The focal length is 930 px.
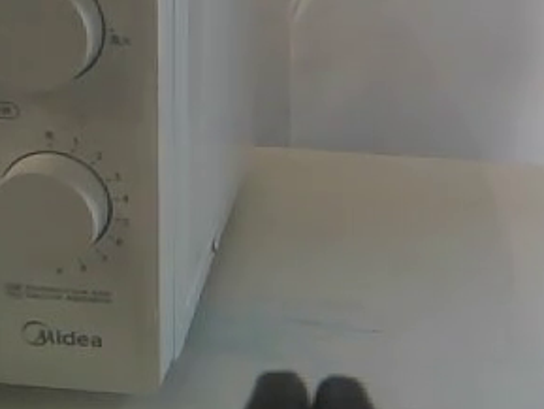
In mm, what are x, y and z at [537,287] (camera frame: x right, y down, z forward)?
(170, 53, 588)

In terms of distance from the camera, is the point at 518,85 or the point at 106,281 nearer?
the point at 106,281

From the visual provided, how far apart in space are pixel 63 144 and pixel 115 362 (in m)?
0.11

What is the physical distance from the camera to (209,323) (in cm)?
53.9

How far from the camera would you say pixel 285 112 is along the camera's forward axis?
84.3cm

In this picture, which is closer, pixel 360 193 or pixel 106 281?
pixel 106 281

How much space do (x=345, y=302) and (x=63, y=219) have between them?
226 mm

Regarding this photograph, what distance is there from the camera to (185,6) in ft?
1.35

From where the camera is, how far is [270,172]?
761mm

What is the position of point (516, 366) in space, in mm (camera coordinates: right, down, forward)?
(134, 88, 503)

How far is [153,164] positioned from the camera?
39.0 cm

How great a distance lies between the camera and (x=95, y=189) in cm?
39.0

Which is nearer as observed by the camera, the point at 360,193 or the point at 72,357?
the point at 72,357

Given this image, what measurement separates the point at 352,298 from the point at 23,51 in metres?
0.28

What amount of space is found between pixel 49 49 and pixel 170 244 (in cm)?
11.3

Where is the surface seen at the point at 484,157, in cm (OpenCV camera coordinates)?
(19.3, -4.3, 83.5)

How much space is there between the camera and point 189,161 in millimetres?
465

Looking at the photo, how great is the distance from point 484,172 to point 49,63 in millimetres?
495

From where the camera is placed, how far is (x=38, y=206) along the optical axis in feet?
1.26

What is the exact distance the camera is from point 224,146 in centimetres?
59.9

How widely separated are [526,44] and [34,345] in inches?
20.46
